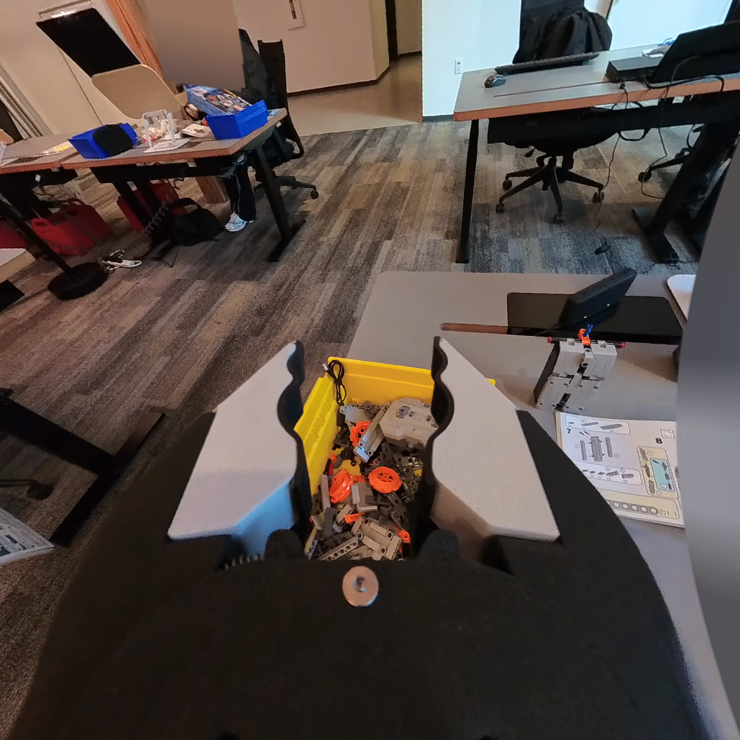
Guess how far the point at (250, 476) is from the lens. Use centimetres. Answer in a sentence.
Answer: Measured from the camera, the point at (250, 476) is 7.3 cm away.
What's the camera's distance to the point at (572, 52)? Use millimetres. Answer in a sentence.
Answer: Along the camera's viewing axis, the point at (572, 52) is 1604 mm out.
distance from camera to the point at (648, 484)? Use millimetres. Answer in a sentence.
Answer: In camera coordinates, the point at (648, 484) has a depth of 351 mm.
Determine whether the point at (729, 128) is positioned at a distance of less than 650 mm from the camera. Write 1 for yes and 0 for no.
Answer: 0
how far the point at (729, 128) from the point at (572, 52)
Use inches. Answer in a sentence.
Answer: As the crow flies, the point at (729, 128) to the point at (572, 52) is 32.4 in.
